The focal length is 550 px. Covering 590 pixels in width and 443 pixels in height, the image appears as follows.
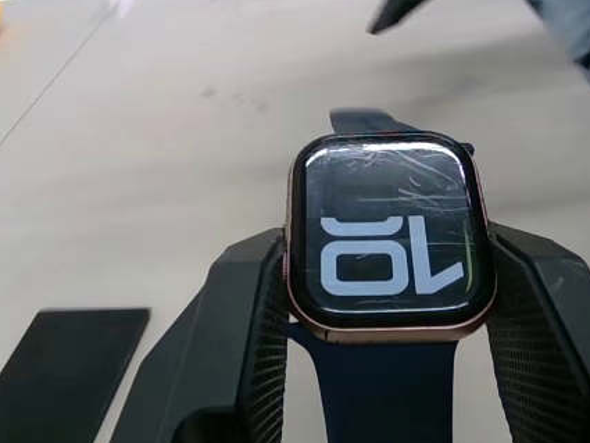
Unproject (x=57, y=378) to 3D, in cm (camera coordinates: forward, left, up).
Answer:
(23.4, 9.8, -6.4)

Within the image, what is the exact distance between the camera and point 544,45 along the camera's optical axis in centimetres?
36.8

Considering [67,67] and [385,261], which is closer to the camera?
[385,261]

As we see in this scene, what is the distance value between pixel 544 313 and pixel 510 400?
26 millimetres

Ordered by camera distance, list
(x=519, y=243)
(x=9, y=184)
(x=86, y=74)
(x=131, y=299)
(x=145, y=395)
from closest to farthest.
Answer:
(x=145, y=395)
(x=519, y=243)
(x=131, y=299)
(x=9, y=184)
(x=86, y=74)

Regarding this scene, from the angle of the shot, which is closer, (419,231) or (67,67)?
(419,231)

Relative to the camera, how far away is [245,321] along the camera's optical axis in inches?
2.76

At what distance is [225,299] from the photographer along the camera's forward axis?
0.247ft

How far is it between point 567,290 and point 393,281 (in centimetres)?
2.6

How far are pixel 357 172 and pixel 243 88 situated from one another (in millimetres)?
322

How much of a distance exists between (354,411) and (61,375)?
188 mm

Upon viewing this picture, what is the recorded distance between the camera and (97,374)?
23.2cm

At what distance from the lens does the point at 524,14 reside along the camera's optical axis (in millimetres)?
412

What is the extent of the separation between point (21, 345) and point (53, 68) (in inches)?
13.30

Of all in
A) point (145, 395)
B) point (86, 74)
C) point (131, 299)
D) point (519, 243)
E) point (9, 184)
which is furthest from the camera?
point (86, 74)

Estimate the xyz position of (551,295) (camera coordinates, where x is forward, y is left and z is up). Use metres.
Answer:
(0.069, -0.033, -0.010)

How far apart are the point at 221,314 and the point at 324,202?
0.100 ft

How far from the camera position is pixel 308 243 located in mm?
90

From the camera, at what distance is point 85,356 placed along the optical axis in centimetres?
24.0

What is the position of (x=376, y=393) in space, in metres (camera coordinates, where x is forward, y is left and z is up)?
(0.084, -0.012, -0.026)

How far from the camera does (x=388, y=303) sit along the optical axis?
0.275 feet

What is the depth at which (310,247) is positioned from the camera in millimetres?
90

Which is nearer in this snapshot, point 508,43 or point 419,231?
point 419,231
